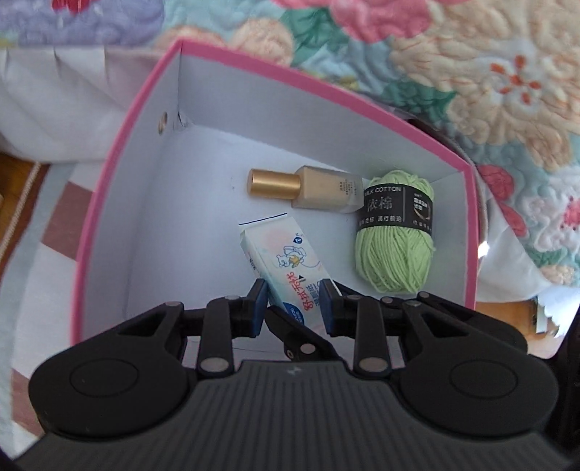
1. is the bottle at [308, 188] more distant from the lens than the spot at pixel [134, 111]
Yes.
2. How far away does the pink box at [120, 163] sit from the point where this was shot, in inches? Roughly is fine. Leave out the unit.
5
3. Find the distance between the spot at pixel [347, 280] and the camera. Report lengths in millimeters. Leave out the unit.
268
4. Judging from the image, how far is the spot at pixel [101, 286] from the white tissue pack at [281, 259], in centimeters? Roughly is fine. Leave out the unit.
11
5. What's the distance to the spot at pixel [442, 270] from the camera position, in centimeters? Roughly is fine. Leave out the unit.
24
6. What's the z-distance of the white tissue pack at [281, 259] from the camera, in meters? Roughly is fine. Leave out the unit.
0.16
